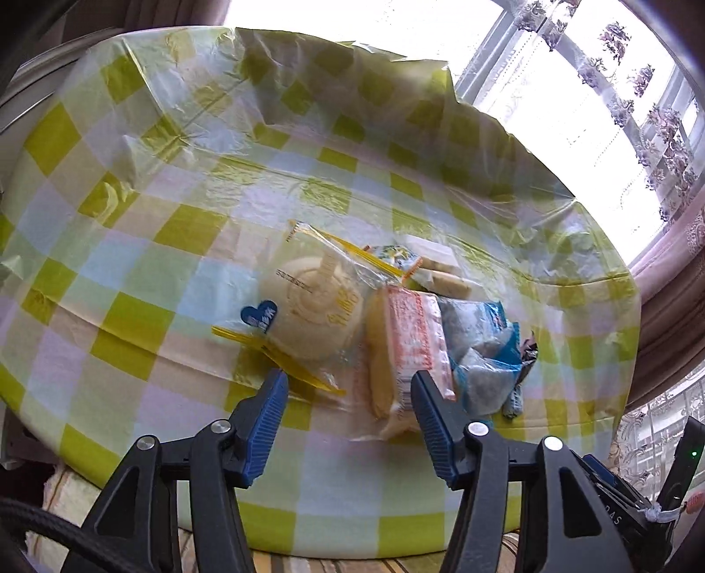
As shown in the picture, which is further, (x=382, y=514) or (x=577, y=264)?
(x=577, y=264)

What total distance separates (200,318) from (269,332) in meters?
0.06

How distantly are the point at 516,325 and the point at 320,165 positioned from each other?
30.8 cm

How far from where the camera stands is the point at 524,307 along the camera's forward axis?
1.106ft

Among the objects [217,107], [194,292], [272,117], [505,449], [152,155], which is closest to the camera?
[505,449]

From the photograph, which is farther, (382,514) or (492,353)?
(492,353)

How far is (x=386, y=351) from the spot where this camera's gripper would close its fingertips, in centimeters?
4.9

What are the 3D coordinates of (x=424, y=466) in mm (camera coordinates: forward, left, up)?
(173, -57, -121)

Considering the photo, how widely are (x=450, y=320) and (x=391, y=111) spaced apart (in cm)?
40.3

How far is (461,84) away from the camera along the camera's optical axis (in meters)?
0.49

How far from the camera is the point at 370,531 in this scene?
134mm

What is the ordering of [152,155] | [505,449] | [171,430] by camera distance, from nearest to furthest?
[505,449] < [171,430] < [152,155]

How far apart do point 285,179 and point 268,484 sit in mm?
303

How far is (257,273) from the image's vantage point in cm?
21.1

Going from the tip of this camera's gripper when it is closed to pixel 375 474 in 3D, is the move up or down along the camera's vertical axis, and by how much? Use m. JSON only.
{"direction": "down", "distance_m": 0.080}

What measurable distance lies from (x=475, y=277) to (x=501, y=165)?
0.31m

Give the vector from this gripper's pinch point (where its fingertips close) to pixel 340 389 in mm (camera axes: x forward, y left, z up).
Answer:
(52, 5, -24)

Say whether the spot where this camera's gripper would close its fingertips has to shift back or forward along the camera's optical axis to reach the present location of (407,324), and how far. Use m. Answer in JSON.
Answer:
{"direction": "forward", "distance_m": 0.048}

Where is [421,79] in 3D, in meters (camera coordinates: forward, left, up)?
(0.341, -0.130, 0.395)

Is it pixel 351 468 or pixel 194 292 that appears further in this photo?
pixel 194 292

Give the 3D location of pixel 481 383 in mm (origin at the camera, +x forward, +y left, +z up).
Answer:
(168, -93, -54)

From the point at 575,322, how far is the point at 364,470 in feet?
1.42

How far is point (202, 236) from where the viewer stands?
0.21 metres

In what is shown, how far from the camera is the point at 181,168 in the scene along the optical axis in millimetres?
241

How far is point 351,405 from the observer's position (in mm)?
182

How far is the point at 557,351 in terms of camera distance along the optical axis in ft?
1.03

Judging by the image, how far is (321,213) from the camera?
278 millimetres
